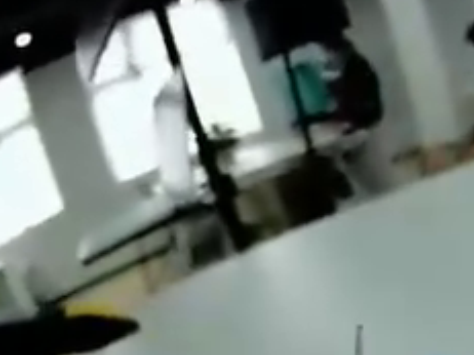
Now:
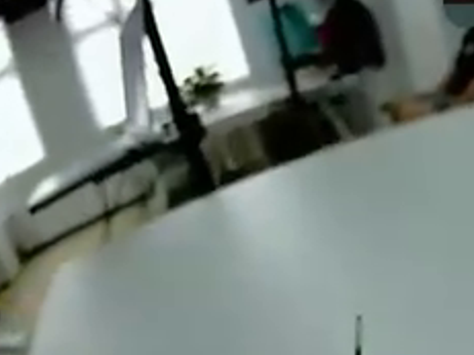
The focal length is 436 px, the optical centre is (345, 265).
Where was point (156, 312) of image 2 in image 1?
[220, 349]
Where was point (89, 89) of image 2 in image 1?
[106, 142]
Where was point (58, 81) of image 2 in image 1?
[75, 133]
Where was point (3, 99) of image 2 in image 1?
[21, 149]
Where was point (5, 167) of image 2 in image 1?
[24, 218]
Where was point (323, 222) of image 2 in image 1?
[355, 272]
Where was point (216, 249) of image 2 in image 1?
[264, 297]
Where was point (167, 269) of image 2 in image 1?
[222, 314]
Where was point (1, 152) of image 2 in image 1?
[20, 203]
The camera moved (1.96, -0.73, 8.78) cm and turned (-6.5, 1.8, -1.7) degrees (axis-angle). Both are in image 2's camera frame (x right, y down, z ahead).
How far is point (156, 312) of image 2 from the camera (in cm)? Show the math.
Match in image 1: (220, 349)
Lens distortion: too large to triangulate
Estimated depth ≈ 36.3 cm
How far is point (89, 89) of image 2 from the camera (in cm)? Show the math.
Match in image 1: (106, 142)
Lens distortion: too large to triangulate
Estimated depth ≈ 321.4 cm
